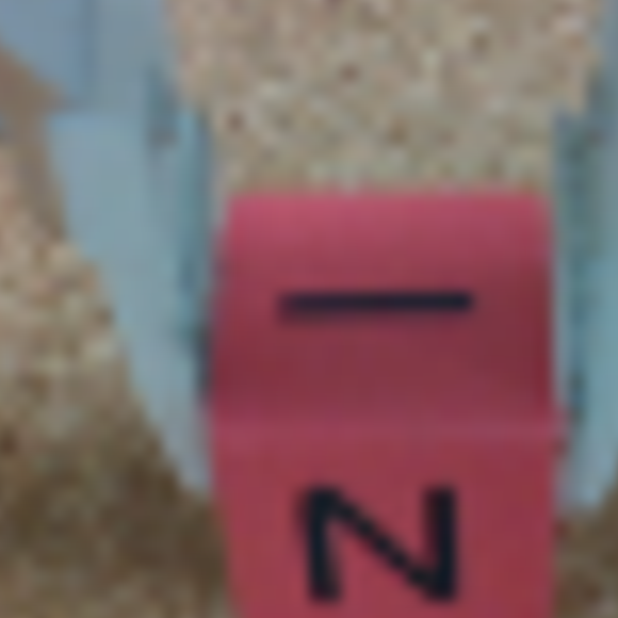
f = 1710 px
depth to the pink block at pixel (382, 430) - 6.4 inches.
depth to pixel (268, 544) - 7.0 inches.
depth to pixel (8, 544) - 8.0 inches.
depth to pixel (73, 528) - 8.0 inches.
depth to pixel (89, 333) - 8.8 inches.
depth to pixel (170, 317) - 6.4 inches.
